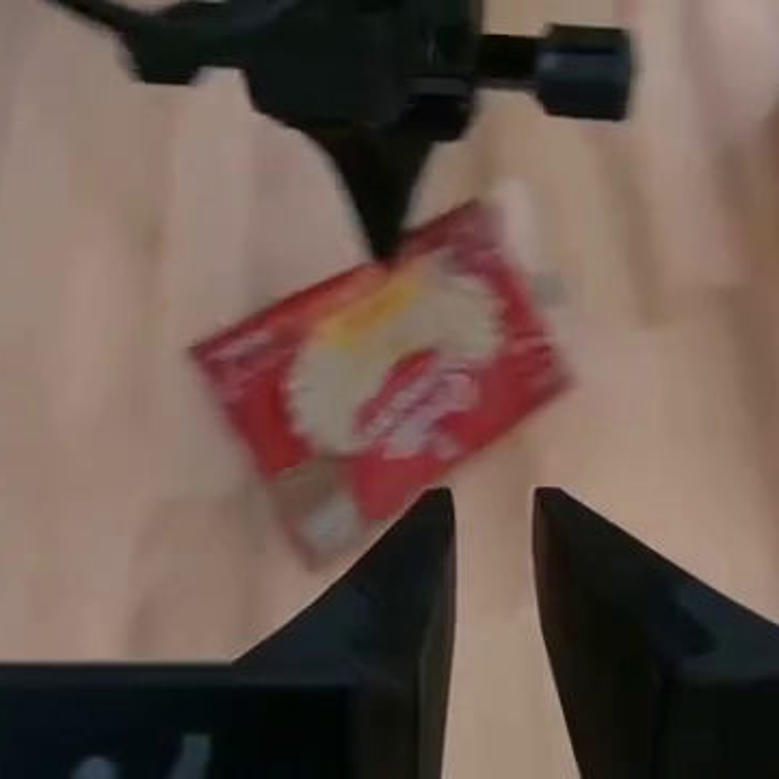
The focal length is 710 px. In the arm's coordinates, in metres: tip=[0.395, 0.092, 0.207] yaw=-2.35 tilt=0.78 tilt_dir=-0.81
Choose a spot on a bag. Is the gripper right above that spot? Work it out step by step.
Bag: at (386, 379)
Spot straight below the gripper: (444, 637)
Offset right in the image ~ -0.027 m
Offset up in the image ~ 0.103 m
Image right, in the arm's axes = (cos(yaw), sin(yaw)) = (cos(-2.35), sin(-2.35)) = (-0.703, -0.711)
Image up, in the arm's axes = (-sin(yaw), cos(yaw)) = (0.711, -0.703)
Move = offset right * image right + offset up * image up = -0.027 * (-0.703, -0.711) + 0.103 * (0.711, -0.703) = (0.092, -0.053) m
New position = tip + move = (0.395, 0.092) + (0.092, -0.053) = (0.487, 0.039) m
Length of the move = sqrt(0.092**2 + (-0.053)**2) = 0.106 m
Lined up (within 0.02 m)? 0.106 >= 0.02, so no
